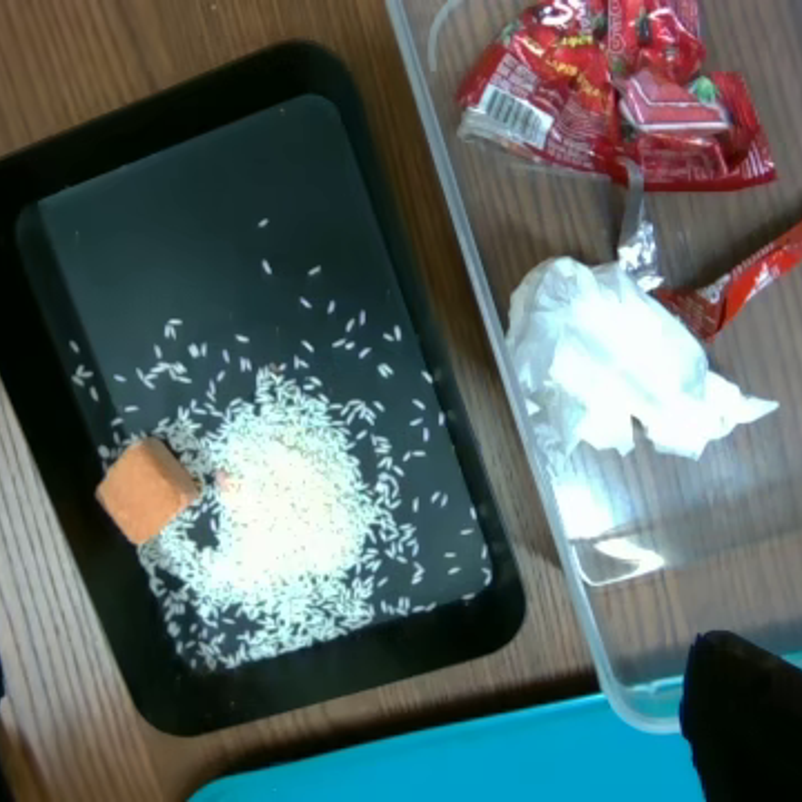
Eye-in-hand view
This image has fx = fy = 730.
What lateral correction lines the TCP up with the black tray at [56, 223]?
a. right 13.5 centimetres
b. left 13.5 centimetres
-> b.
Along the gripper's pointing direction, would the black tray lie beyond a 10 centimetres advance?
a. No
b. Yes
-> b.
